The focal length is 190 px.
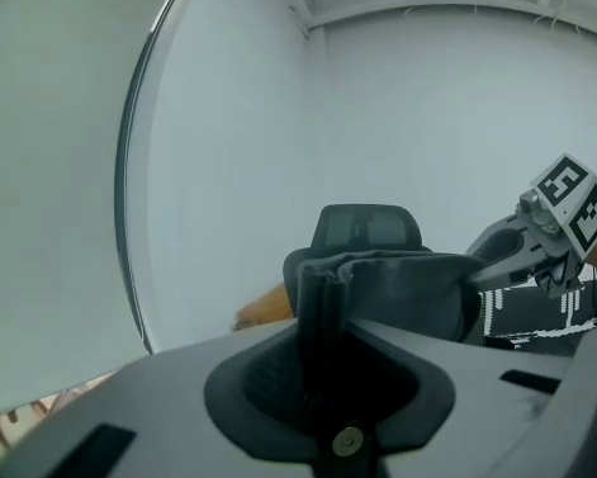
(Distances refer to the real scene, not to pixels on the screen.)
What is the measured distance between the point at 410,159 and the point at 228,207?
116.2 cm

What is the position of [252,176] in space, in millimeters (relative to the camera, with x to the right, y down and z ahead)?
(-219, -290, 876)

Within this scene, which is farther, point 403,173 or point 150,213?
point 403,173

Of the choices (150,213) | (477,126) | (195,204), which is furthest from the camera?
(477,126)

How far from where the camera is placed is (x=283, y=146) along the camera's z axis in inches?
41.86

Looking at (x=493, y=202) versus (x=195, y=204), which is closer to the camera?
(x=195, y=204)

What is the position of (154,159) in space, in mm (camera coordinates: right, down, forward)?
(-439, -229, 487)

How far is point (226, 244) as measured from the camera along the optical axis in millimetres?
771

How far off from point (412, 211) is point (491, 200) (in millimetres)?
565

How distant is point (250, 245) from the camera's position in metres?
0.892

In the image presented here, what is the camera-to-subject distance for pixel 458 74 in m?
0.807

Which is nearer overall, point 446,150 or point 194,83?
point 194,83

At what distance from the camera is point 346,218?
24.73 inches

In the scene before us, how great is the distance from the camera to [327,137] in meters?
1.310

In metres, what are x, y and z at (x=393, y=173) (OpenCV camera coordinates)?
(0.645, -0.451, 1.164)

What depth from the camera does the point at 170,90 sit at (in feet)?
1.555

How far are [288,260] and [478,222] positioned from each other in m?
1.272

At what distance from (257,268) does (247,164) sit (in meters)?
0.494

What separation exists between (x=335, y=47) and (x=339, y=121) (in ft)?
2.425

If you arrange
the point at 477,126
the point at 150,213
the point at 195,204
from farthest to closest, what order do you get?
the point at 477,126, the point at 195,204, the point at 150,213

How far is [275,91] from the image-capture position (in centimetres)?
94.0

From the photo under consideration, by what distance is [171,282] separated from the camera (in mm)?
575

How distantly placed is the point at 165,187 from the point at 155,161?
83 mm
